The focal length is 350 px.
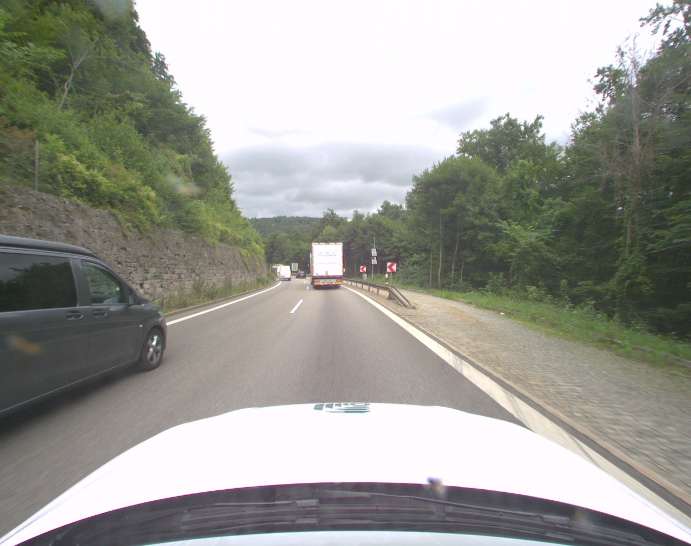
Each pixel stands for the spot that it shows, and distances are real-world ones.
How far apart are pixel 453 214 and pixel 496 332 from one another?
23.6m

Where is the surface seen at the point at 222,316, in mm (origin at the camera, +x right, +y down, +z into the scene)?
(-4521, 1575, 12624)

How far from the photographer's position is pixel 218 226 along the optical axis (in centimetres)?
2720

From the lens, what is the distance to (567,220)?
24397 mm

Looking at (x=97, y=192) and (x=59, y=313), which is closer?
(x=59, y=313)

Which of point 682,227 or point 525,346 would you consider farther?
point 682,227

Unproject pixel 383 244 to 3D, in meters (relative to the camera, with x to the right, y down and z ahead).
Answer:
(7.21, -5.35, 67.37)

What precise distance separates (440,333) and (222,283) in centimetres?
1852

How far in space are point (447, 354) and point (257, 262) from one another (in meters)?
37.9

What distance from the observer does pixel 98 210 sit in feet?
39.0

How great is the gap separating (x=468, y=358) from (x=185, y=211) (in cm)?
1971

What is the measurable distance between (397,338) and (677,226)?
963 cm

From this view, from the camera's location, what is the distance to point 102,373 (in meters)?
4.35

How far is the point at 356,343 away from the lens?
7.37m

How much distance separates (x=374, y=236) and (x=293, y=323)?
59.3 metres

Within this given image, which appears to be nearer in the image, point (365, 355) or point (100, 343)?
point (100, 343)

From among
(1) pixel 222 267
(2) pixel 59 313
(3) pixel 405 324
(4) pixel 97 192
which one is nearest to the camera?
(2) pixel 59 313

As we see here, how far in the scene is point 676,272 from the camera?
17675 mm

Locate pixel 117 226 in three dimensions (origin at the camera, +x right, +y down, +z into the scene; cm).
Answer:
(-847, -172, 1265)

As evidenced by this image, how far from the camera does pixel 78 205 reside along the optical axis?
10839mm

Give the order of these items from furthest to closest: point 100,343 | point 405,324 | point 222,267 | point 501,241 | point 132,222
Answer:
point 501,241 → point 222,267 → point 132,222 → point 405,324 → point 100,343

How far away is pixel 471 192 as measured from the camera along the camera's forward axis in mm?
30444

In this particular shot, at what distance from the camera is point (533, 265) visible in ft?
77.3
